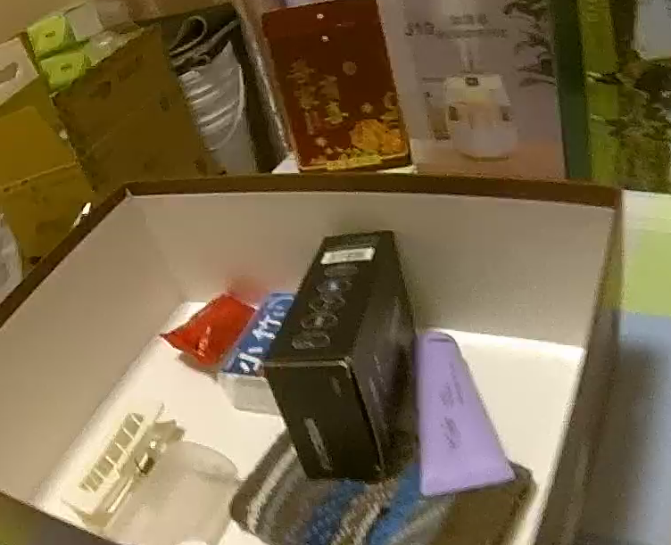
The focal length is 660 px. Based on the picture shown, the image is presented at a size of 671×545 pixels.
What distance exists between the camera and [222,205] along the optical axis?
1.468 feet

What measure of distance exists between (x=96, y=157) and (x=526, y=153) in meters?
0.85

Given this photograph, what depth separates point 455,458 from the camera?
31.9 cm

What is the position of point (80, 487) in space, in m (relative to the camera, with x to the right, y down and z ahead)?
(-0.156, 0.124, 0.368)

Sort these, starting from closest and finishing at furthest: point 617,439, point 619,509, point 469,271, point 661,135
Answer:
point 619,509 < point 617,439 < point 469,271 < point 661,135

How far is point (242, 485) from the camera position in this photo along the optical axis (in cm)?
35.4

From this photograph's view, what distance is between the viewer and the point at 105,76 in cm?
117.9

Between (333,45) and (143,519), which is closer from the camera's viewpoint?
(143,519)

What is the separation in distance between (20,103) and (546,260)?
124.7 centimetres

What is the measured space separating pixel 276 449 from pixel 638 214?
0.34 metres

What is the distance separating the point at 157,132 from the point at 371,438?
1.15m

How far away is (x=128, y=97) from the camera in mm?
1237

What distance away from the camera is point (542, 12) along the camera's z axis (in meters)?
0.46

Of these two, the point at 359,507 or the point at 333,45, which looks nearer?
the point at 359,507

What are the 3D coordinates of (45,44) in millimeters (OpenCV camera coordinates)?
(-631, -530, 1324)

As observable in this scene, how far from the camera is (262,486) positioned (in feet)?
1.14

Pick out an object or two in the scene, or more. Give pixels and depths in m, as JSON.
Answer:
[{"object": "long black carton", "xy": [352, 346], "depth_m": 0.304}, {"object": "purple tube", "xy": [455, 417], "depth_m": 0.339}, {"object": "striped knitted cloth", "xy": [370, 533], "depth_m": 0.300}]

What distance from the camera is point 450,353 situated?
0.38m
